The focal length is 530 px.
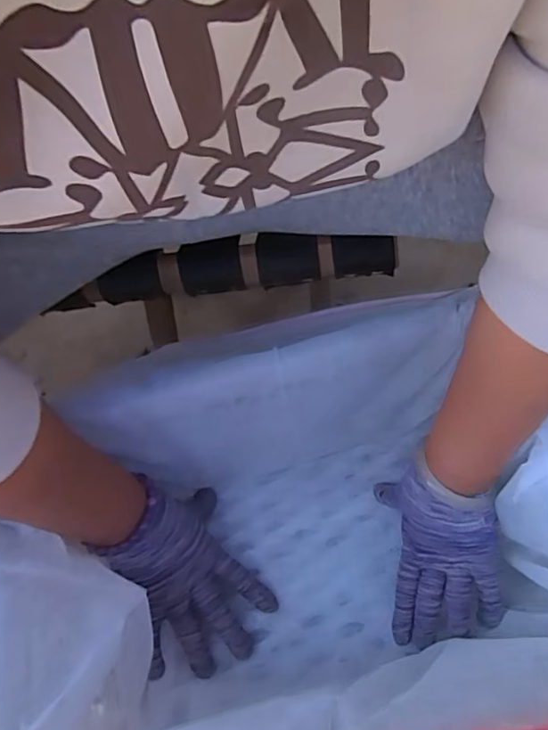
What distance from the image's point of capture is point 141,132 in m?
0.190

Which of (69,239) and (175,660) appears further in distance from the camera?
(175,660)

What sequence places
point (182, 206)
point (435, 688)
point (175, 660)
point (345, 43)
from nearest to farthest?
point (345, 43), point (182, 206), point (435, 688), point (175, 660)

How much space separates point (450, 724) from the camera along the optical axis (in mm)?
243

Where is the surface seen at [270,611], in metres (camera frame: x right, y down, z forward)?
(0.000, 0.230, 0.476)

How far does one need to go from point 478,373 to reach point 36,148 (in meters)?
0.259

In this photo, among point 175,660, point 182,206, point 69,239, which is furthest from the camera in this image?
point 175,660

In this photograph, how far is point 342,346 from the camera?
1.375 feet

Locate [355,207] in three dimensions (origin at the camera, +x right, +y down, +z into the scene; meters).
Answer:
(0.058, -0.103, 0.362)

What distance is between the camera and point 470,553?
1.303 feet

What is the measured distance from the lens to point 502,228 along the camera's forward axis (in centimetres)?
24.7

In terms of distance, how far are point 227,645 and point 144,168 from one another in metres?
0.401

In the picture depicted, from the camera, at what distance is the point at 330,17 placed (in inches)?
7.51

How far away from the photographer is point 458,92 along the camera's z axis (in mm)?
199

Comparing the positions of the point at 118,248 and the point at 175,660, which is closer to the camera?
the point at 118,248

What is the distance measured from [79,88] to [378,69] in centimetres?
10.3

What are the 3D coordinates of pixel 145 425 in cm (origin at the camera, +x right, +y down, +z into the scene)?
(-9.7, 5.1, 43.5)

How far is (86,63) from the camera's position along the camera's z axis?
18.0 cm

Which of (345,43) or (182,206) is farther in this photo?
(182,206)

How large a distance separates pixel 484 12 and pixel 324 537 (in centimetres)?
43.6

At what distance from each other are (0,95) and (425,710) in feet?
1.021

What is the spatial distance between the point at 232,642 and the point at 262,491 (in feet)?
0.480

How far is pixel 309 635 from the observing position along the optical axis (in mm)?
461
